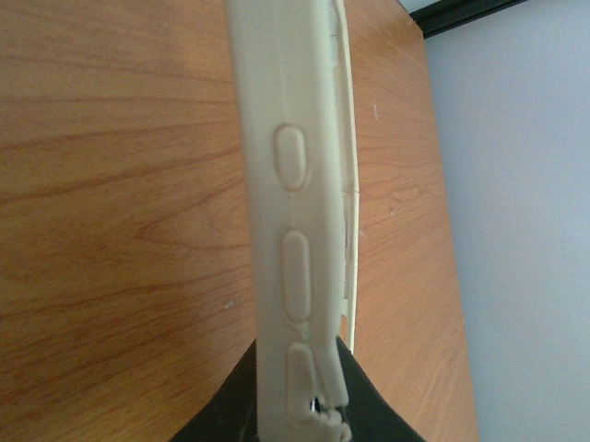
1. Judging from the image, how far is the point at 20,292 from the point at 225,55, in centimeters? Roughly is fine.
11 cm
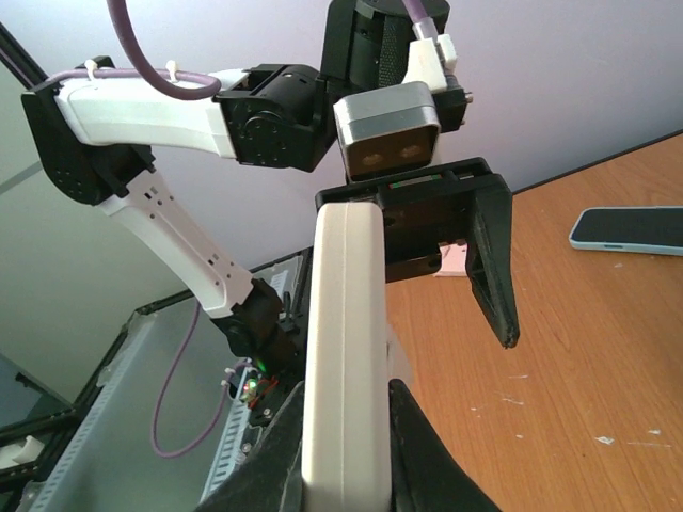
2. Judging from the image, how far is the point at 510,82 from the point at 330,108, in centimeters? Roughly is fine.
49 cm
